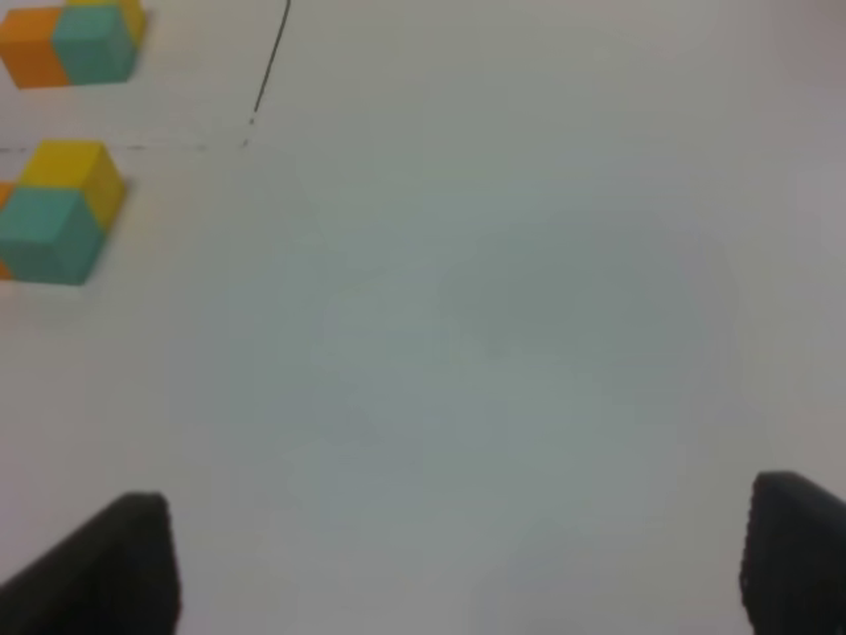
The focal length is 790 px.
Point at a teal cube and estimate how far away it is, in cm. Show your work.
Pixel: (50, 234)
Edges: (49, 282), (53, 189)
Size in pixels = √((53 − 49)² + (282 − 189)²) = 93 px
Real size ≈ 4.9 cm
Distance = focal length × real size / size in pixels = 790 × 4.9 / 93 = 41.6 cm
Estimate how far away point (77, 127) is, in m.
0.516
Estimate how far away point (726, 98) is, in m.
0.497
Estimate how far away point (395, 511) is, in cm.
34.2
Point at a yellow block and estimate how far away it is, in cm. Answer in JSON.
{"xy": [60, 164], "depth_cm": 44.2}
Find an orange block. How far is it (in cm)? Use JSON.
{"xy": [28, 52], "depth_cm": 51.9}
